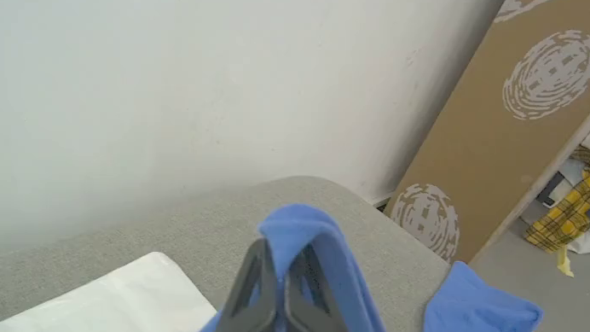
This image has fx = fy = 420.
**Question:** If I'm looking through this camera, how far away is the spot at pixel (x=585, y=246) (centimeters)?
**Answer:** 125.8 cm

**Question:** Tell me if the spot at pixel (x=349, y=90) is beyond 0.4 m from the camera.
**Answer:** Yes

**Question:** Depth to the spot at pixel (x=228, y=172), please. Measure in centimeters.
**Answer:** 60.0 cm

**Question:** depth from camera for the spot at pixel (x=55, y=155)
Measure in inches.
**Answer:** 15.4 in

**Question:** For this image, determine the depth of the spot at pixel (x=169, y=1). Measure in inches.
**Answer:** 15.0 in

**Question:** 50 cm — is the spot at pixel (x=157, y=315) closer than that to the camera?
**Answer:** Yes

